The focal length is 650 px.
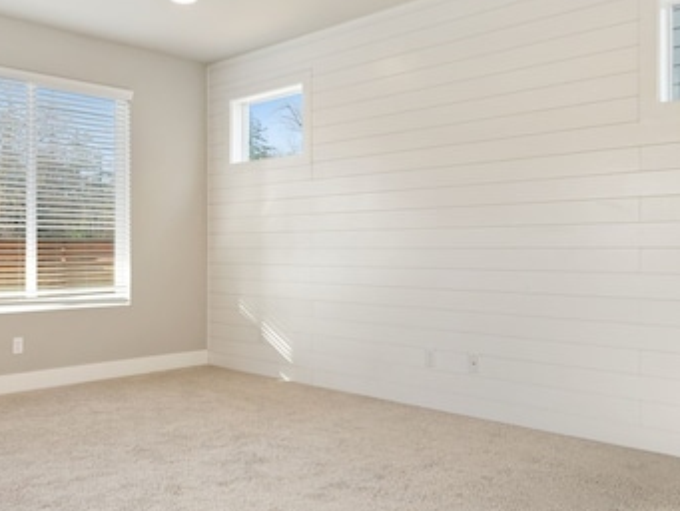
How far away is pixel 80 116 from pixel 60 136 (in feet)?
0.82

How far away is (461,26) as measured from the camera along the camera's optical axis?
444 cm

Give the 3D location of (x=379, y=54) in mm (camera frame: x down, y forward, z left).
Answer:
(-1477, 4849, -274)

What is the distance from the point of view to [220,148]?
19.4ft

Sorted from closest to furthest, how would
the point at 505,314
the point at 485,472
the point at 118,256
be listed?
the point at 485,472 → the point at 505,314 → the point at 118,256

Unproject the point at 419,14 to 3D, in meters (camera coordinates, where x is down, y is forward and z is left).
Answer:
(-1.68, 4.63, -0.54)

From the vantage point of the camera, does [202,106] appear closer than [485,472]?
No

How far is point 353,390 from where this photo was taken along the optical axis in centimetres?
497

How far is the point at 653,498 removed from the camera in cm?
306

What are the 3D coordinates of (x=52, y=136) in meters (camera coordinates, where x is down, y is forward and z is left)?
(-0.95, 4.88, 2.29)

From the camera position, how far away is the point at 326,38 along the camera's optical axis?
16.9ft

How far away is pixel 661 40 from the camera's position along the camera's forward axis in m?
3.73

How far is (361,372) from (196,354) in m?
1.80

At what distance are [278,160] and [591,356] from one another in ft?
9.27

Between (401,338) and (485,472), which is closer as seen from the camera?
(485,472)

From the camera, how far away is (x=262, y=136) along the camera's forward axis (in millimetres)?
5766

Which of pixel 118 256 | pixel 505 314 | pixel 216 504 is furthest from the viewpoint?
pixel 118 256

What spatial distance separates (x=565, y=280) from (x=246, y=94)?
10.4 ft

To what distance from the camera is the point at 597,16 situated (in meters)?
3.92

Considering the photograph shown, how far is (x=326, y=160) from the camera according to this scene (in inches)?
203

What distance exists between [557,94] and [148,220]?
11.0 ft

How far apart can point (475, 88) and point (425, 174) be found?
64 centimetres

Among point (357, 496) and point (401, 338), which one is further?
point (401, 338)
